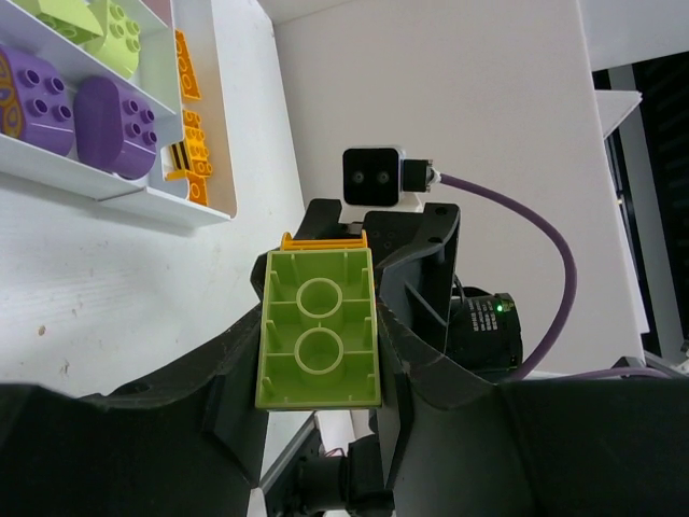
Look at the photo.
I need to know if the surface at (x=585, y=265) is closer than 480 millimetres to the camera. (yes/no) No.
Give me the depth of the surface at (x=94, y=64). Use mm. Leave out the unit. 270
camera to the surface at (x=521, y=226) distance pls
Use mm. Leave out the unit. 750
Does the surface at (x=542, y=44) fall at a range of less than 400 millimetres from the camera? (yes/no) No.
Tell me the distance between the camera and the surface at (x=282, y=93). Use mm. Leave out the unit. 780
